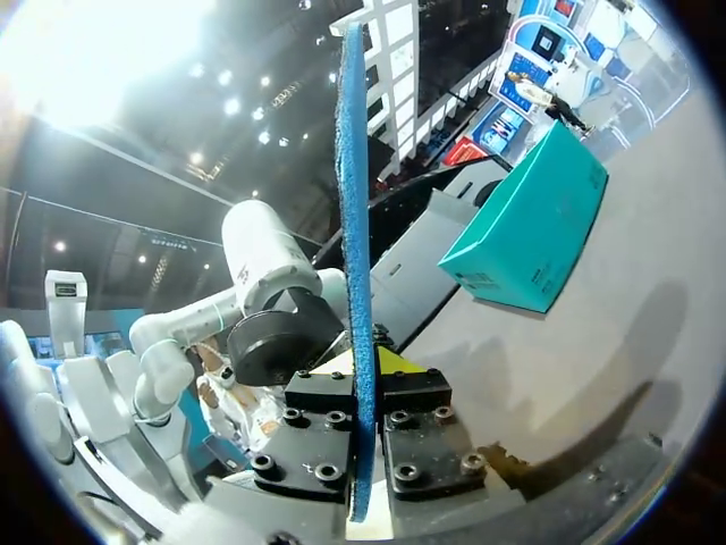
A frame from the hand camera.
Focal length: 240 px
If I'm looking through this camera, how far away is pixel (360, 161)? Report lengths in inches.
2.6
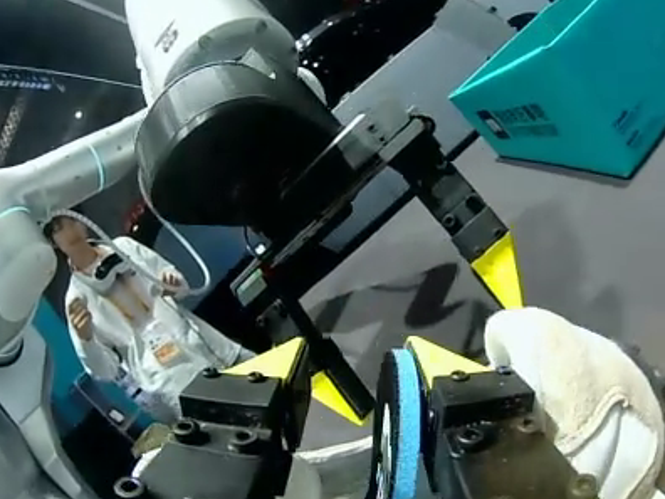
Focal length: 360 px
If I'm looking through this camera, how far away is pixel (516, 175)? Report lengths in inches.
17.8
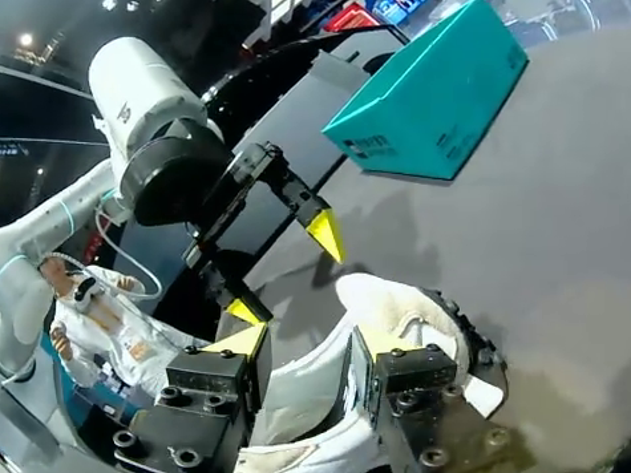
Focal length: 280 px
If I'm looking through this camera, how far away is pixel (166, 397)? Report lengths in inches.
2.5
